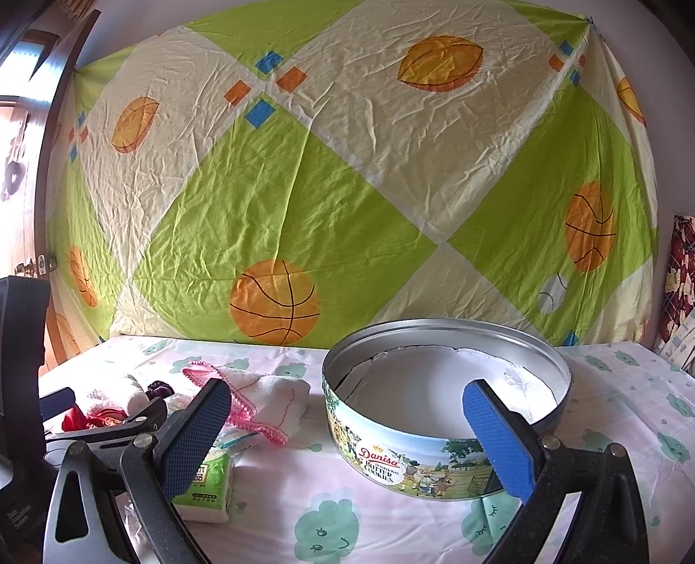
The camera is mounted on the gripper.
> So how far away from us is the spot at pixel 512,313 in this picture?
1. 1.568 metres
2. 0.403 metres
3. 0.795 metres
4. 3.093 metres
2
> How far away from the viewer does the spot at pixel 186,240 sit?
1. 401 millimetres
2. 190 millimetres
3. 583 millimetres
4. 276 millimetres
1
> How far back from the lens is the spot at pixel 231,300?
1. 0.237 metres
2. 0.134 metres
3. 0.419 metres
3
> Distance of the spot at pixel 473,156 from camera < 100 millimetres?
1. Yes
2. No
2
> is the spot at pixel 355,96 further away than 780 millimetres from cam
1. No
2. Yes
1
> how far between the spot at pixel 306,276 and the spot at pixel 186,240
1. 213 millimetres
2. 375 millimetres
1
